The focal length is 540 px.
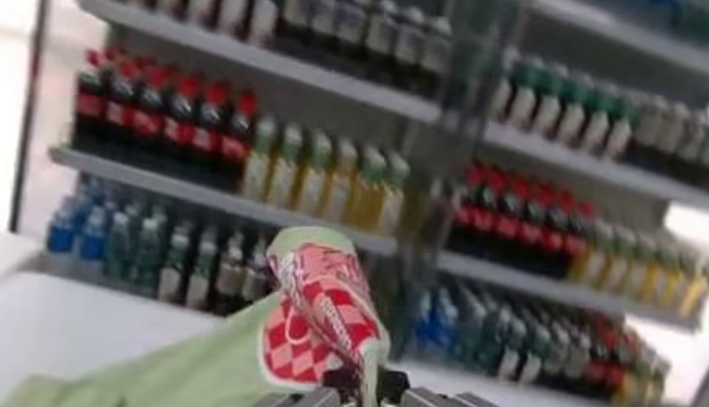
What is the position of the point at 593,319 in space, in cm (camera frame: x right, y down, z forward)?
(76.7, 37.3, 173.0)

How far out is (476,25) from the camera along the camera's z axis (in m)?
1.353

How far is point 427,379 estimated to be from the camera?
0.652m

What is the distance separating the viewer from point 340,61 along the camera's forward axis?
4.506 feet

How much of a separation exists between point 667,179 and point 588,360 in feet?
1.858

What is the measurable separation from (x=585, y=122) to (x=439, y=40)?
0.469 metres

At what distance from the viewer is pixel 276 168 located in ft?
4.473

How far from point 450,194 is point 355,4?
0.512m

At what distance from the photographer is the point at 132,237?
1335 mm

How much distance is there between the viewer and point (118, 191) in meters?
1.517

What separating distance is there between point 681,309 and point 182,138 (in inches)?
58.98

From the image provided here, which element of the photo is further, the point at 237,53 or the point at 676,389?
the point at 676,389

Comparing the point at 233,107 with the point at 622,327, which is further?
the point at 622,327

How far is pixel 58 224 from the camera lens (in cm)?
130.4

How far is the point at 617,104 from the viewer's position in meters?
1.487

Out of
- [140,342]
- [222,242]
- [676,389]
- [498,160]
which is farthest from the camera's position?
[676,389]

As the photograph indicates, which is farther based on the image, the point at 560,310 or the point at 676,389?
the point at 676,389

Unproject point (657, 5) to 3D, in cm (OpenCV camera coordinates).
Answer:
(79.7, -51.8, 148.0)

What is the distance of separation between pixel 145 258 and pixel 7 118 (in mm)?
943

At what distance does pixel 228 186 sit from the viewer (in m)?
1.364

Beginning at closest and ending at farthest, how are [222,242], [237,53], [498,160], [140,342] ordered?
[140,342] → [237,53] → [222,242] → [498,160]

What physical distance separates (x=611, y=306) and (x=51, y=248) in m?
1.522

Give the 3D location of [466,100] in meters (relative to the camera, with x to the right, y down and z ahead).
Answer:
(0.262, -0.238, 1.297)
